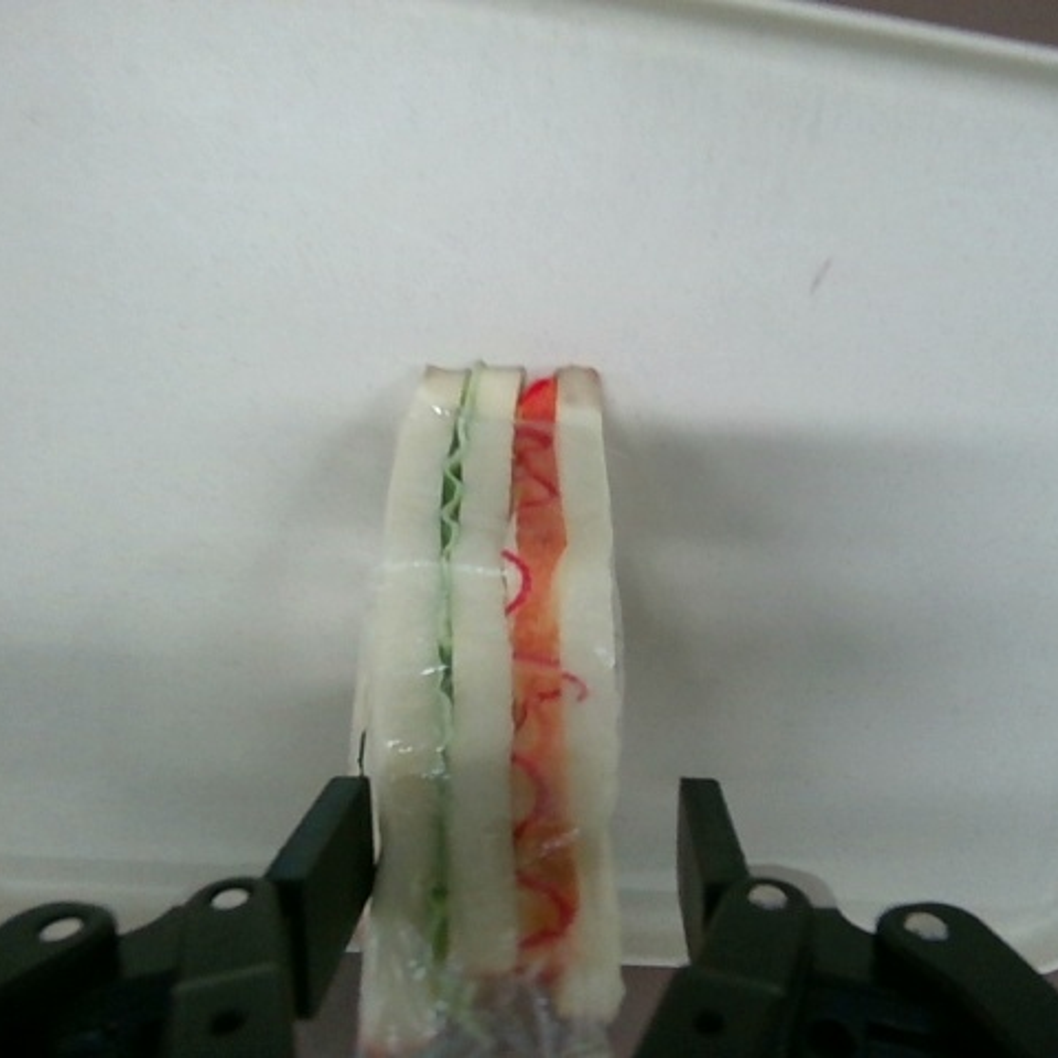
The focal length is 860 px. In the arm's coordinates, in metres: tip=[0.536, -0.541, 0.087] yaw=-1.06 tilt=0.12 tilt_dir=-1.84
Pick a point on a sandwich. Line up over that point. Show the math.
Sandwich: at (499, 640)
Spot straight below the gripper: (528, 814)
Offset right in the image ≈ -0.004 m
Offset up in the image ≈ 0.034 m
Image right, in the arm's axes = (cos(yaw), sin(yaw)) = (cos(-1.06), sin(-1.06)) = (0.489, -0.872)
Image up, in the arm's axes = (-sin(yaw), cos(yaw)) = (0.872, 0.489)
Move = offset right * image right + offset up * image up = -0.004 * (0.489, -0.872) + 0.034 * (0.872, 0.489) = (0.028, 0.020) m
New position = tip + move = (0.536, -0.541) + (0.028, 0.020) = (0.564, -0.521) m
Distance to move = sqrt(0.028^2 + 0.020^2) = 0.034 m
Lined up before the move (within 0.02 m)? 0.034 >= 0.02, so no
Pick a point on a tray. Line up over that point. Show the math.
Tray: at (873, 331)
Spot straight below the gripper: (528, 814)
Offset right in the image ≈ 0.095 m
Offset up in the image ≈ 0.089 m
Image right, in the arm's axes = (cos(yaw), sin(yaw)) = (cos(-1.06), sin(-1.06)) = (0.489, -0.872)
Image up, in the arm's axes = (-sin(yaw), cos(yaw)) = (0.872, 0.489)
Move = offset right * image right + offset up * image up = 0.095 * (0.489, -0.872) + 0.089 * (0.872, 0.489) = (0.124, -0.039) m
New position = tip + move = (0.536, -0.541) + (0.124, -0.039) = (0.660, -0.580) m
Distance to move = sqrt(0.124^2 + (-0.039)^2) = 0.130 m
Lined up before the move (within 0.02 m)? 0.130 >= 0.02, so no
